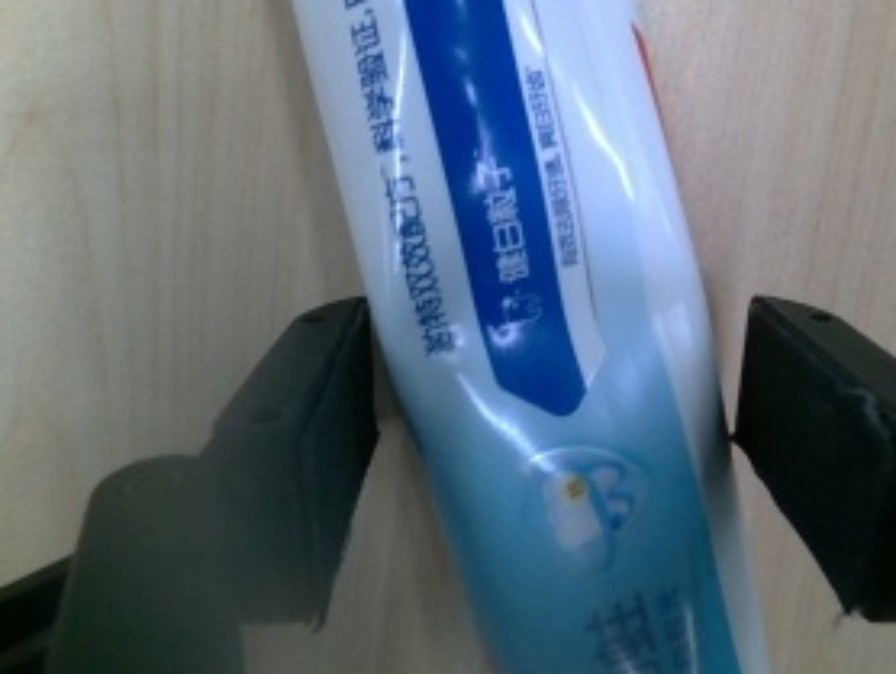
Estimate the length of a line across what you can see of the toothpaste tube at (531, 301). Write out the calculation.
True size ~ 3.6 cm
Edges: (382, 337), (693, 264)
Size in the image = sqrt((693 - 382)**2 + (337 - 264)**2) = 319 px
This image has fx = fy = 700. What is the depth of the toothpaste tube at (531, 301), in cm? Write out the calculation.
Depth = focal length * true size / size in the image = 700 * 3.6 / 319 = 7.9 cm
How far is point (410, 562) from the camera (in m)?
0.119
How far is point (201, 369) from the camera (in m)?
0.109
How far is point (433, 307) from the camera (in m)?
0.088
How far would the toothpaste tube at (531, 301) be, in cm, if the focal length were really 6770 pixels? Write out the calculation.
Depth = focal length * true size / size in the image = 6770 * 3.6 / 319 = 76.4 cm
